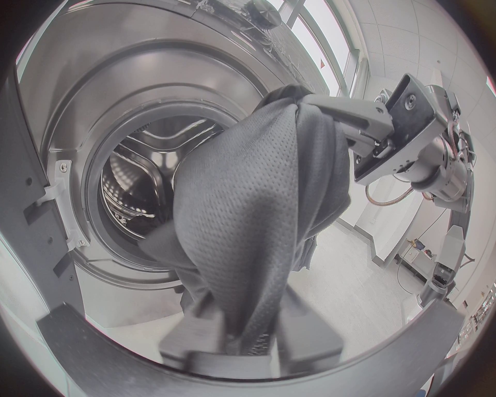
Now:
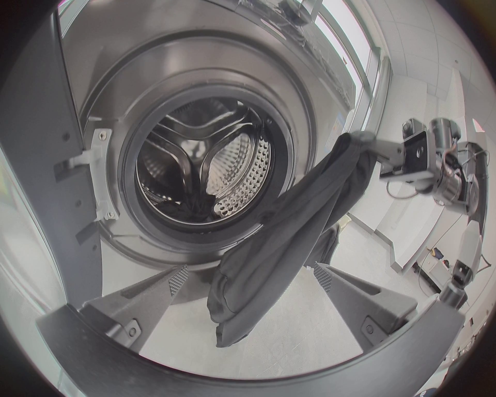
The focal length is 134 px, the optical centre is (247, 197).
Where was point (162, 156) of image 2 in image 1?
[134, 168]
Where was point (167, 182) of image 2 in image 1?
[140, 194]
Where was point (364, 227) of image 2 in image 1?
[343, 224]
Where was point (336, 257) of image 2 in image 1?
[316, 257]
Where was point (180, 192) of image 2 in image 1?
[153, 204]
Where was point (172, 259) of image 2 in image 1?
[148, 278]
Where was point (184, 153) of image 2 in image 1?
[154, 165]
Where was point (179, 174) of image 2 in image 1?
[151, 186]
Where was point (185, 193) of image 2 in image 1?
[158, 206]
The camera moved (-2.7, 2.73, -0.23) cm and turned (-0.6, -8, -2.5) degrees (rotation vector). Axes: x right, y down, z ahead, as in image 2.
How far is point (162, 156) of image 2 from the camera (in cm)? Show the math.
Same point in image 1: (134, 168)
Lens distortion: too large to triangulate
Depth ≈ 38.6 cm
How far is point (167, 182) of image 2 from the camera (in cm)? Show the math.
Same point in image 1: (140, 194)
Lens distortion: too large to triangulate
Depth ≈ 44.5 cm
